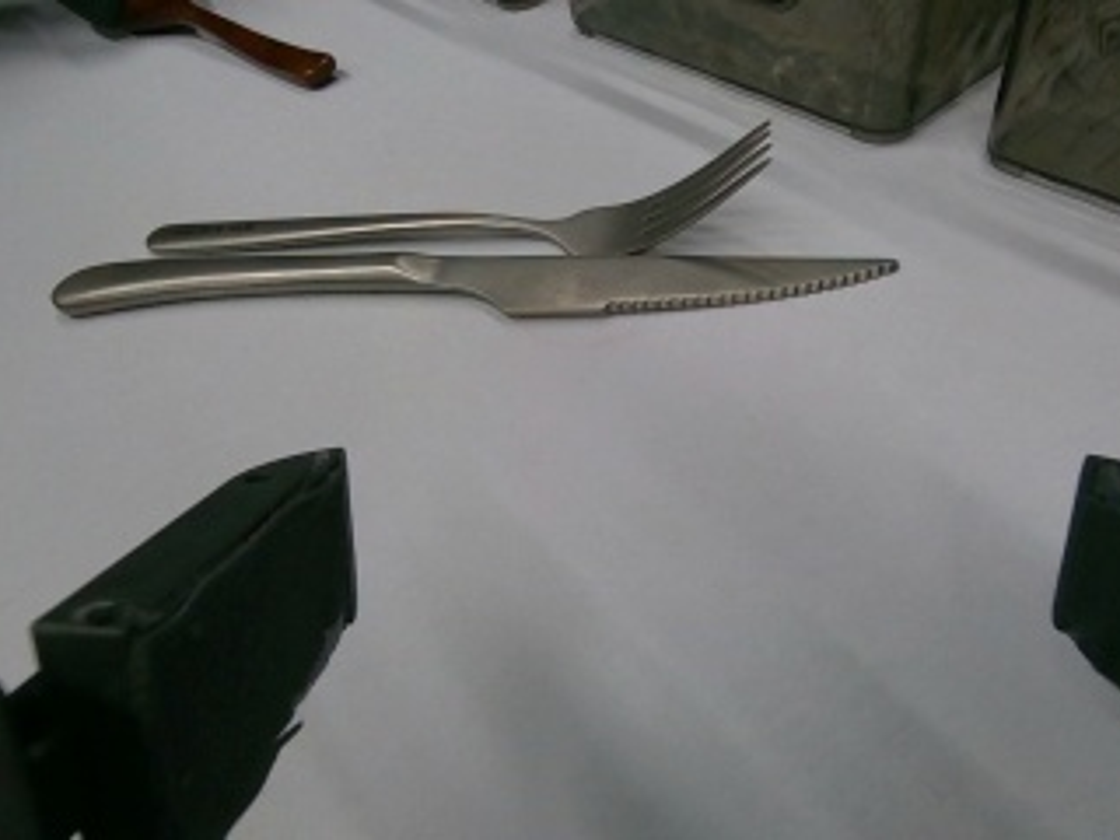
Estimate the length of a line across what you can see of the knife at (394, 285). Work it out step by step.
Actual size ≈ 22.0 cm
Opposite edges: (61, 285), (852, 285)
Size in the image = 852 − 61 = 791 px
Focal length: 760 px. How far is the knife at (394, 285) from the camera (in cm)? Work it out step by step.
Distance = focal length × actual size ÷ size in the image = 760 × 22.0 ÷ 791 = 21.1 cm
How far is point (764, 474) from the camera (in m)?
0.15
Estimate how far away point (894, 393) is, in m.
0.16
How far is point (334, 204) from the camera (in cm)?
23.6
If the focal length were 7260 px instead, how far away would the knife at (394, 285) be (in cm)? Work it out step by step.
Distance = focal length × actual size ÷ size in the image = 7260 × 22.0 ÷ 791 = 201.9 cm
